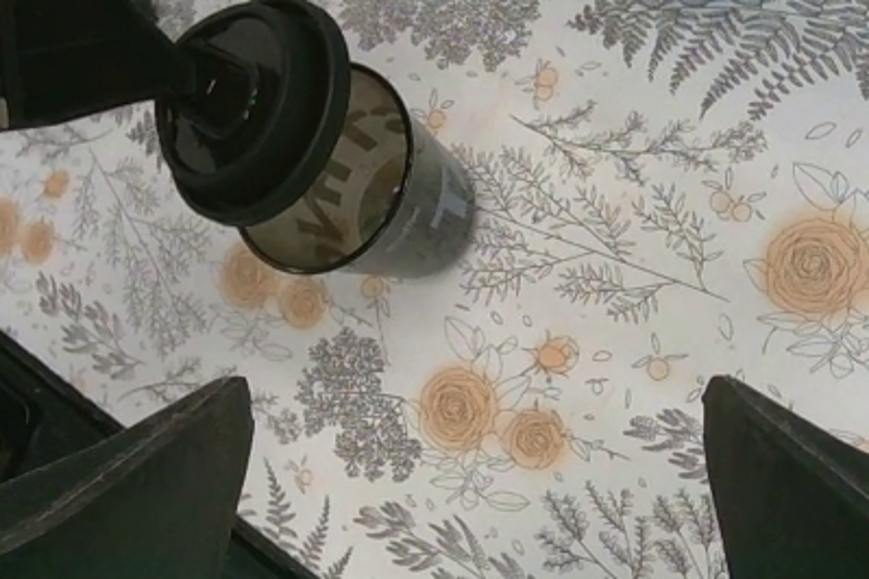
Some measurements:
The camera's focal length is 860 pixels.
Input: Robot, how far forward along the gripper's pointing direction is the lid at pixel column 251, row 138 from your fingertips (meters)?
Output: 0.15 meters
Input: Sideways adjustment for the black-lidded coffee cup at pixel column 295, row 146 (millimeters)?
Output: left: 64 millimeters
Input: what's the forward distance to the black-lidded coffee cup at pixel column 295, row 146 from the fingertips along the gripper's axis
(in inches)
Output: 6 inches
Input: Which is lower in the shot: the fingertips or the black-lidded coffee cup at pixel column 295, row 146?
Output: the fingertips
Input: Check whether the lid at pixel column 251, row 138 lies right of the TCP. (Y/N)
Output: N
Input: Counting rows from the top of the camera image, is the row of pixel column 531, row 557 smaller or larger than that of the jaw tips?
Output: larger
